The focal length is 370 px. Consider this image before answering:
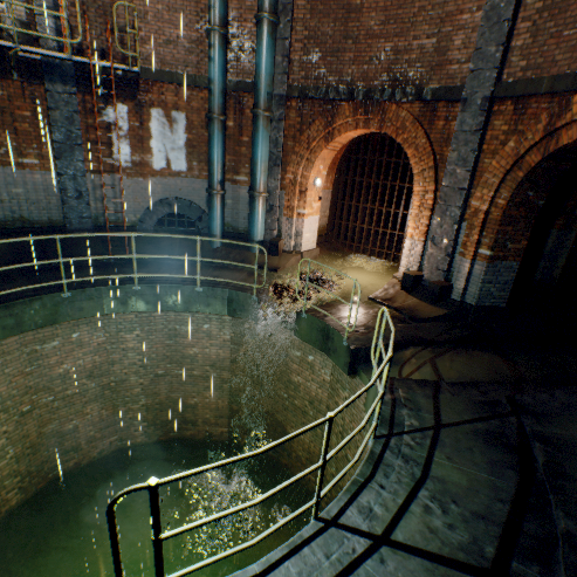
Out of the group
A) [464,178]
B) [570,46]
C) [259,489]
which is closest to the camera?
[570,46]

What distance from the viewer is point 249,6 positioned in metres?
10.4

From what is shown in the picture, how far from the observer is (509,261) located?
8349mm

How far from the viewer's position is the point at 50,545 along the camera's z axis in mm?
9801

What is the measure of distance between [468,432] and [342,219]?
11631 mm

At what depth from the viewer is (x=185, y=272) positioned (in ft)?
33.8

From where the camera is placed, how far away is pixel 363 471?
4.05 m

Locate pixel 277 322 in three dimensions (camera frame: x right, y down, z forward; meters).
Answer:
(-0.24, 0.88, 9.24)

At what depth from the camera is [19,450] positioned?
8534 millimetres

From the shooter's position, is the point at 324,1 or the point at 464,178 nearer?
the point at 464,178

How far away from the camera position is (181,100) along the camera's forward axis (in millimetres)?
11138

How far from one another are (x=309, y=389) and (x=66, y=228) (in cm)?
819

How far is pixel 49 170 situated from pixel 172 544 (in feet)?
41.0

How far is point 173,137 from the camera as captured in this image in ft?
37.4

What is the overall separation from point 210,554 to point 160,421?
6.08 metres

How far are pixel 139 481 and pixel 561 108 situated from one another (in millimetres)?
13826

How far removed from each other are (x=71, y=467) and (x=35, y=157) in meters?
8.16

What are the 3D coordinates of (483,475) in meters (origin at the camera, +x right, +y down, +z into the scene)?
(2.27, 2.18, 4.11)

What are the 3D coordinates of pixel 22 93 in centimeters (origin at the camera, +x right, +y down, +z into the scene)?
(-642, -469, 973)

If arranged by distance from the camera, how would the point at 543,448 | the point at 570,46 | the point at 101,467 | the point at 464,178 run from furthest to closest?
the point at 101,467, the point at 464,178, the point at 570,46, the point at 543,448

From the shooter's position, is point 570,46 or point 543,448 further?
point 570,46

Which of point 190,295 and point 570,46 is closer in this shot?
point 570,46

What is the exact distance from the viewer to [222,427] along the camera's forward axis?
36.4ft
